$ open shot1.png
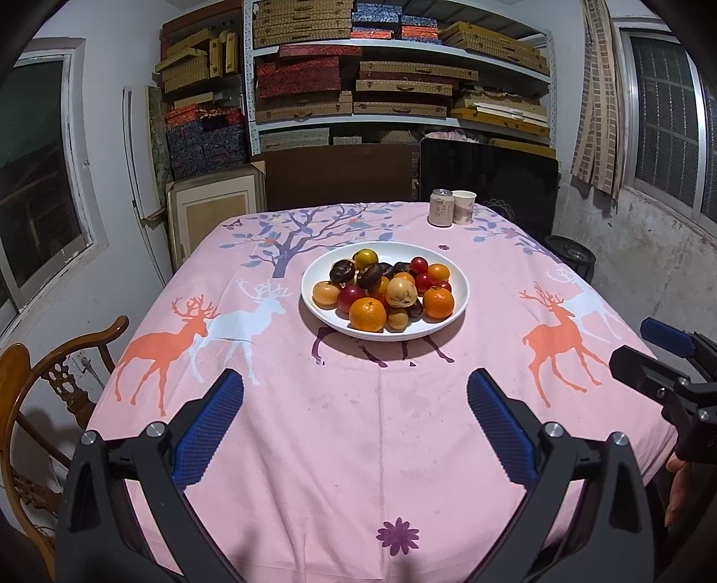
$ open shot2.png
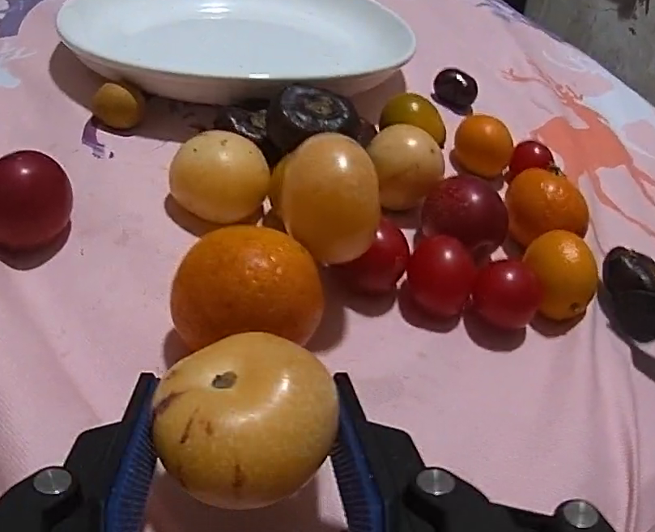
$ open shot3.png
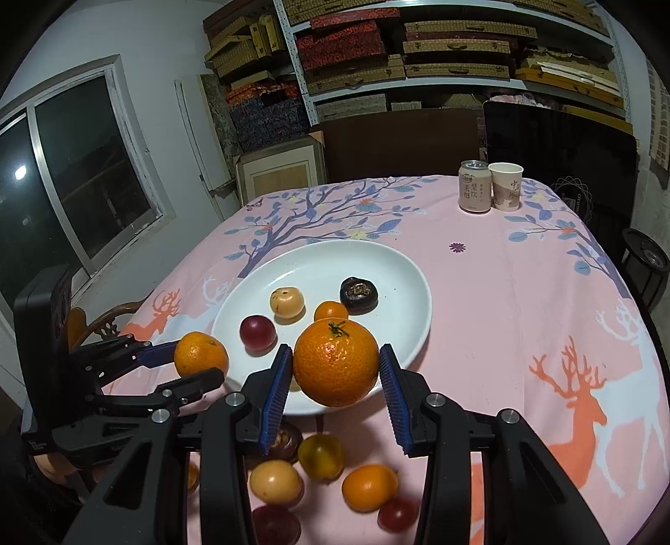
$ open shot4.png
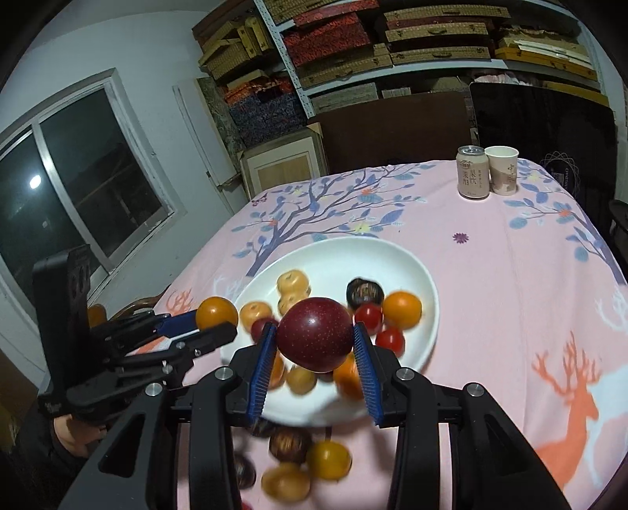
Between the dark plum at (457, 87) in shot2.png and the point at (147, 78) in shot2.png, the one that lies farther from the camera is the dark plum at (457, 87) in shot2.png.
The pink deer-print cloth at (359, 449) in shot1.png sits 9.2 in from the camera.
